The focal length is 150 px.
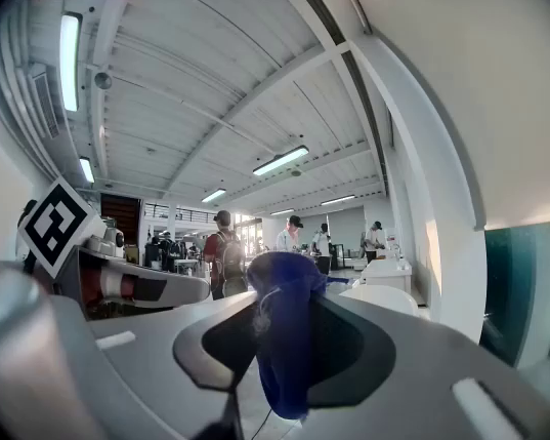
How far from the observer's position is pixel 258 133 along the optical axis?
2.22 metres

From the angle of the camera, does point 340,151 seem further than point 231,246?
Yes

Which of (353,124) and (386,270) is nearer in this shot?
(386,270)

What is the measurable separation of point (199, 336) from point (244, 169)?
3493 mm

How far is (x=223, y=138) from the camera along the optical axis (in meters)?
2.28

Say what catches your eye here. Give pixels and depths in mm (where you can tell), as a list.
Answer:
- white oval bathtub (382, 296): 1082 mm
- white pillar (443, 264)
- white counter (391, 271): 1238 mm
- dark backpack (222, 257): 1679 mm
- pale roller blind (515, 91)
- dark blue cloth (282, 352): 85 mm

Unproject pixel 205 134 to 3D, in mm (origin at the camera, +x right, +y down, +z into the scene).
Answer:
(-1149, -1363, 2227)

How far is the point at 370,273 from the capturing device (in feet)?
4.48

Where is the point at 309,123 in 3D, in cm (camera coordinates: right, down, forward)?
(49.5, -143.1, 202.0)

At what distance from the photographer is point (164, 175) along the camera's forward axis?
331.6 centimetres

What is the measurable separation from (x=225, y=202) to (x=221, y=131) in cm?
280.2

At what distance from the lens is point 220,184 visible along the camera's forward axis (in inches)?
153.20

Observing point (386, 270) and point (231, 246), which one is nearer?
point (386, 270)

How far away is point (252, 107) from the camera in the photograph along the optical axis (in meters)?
1.55

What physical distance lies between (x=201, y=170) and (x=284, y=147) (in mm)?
1895

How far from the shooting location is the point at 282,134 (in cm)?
226.3

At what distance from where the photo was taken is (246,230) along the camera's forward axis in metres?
4.68

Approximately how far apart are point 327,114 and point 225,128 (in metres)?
1.43
